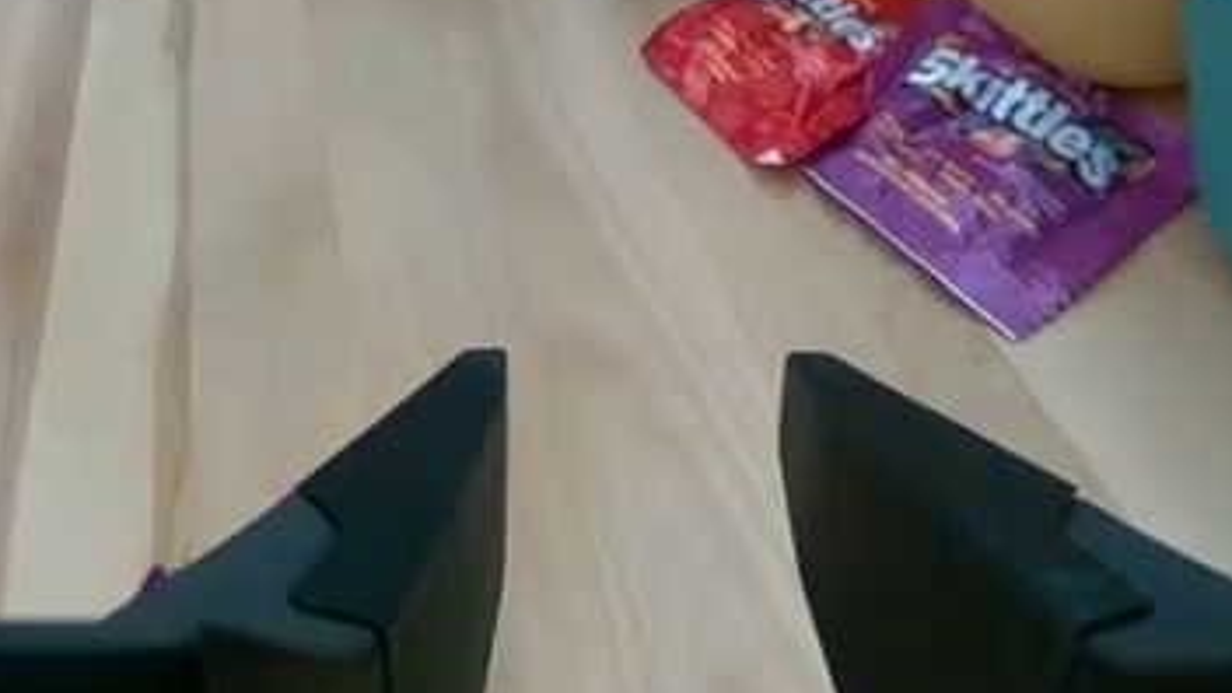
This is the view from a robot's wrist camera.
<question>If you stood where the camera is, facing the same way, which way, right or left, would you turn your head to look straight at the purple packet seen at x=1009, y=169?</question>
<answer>Right.</answer>
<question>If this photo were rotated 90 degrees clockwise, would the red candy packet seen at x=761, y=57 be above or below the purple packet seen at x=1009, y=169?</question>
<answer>Above.</answer>
